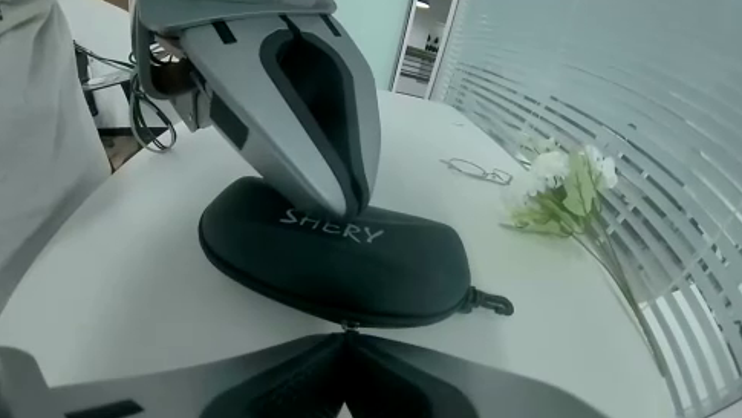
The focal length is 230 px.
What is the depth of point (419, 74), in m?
2.273
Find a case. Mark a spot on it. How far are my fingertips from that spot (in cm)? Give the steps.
Where the fingertips would meet: pixel (328, 329), depth ≈ 10.7 cm
Case: pixel (386, 270), depth ≈ 9.4 cm
Ahead = object depth − fingertip depth = 9.4 − 10.7 = -1.3 cm
Right of the fingertips ≈ 2.5 cm
Down from the fingertips ≈ -3.2 cm
Straight-line distance = √(ahead² + right² + down²) = √((-1.3)² + 2.5² + (-3.2)²) = 4.3 cm
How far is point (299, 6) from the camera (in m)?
0.087
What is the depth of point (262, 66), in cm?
7.3
